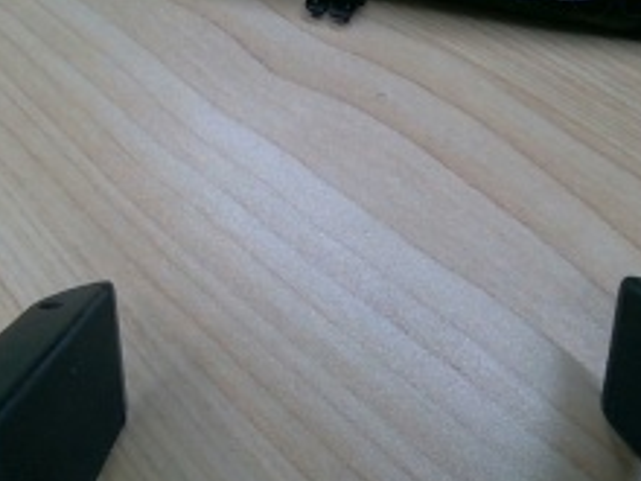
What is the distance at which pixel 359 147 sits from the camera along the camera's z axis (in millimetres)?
129

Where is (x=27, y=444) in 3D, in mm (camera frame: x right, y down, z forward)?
(-30, 21, 62)

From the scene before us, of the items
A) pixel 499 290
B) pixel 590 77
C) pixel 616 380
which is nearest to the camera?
pixel 616 380

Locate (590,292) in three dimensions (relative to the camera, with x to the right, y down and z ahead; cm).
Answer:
(4.8, 1.0, 11.4)

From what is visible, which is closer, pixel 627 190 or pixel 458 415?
pixel 458 415

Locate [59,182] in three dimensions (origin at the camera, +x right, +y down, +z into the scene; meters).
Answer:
(-0.051, -0.011, 0.122)

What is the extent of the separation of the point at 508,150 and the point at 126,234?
0.08 m

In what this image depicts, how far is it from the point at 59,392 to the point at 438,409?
0.06 metres

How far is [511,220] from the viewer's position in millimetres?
121

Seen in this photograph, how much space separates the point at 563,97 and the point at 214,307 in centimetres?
8.7

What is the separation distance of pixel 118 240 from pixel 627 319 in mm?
85

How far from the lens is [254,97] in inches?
5.32

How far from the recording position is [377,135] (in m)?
0.13

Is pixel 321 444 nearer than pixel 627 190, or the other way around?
pixel 321 444

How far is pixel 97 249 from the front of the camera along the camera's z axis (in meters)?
0.12

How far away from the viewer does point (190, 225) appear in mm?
118

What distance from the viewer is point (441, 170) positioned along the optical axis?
0.13m

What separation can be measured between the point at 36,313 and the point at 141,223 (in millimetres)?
42

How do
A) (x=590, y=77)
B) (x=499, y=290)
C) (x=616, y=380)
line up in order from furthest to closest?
(x=590, y=77)
(x=499, y=290)
(x=616, y=380)

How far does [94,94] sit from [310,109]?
0.05 m

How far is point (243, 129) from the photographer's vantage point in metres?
0.13

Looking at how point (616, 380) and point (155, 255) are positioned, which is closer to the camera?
point (616, 380)

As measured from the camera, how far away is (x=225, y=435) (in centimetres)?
9.8
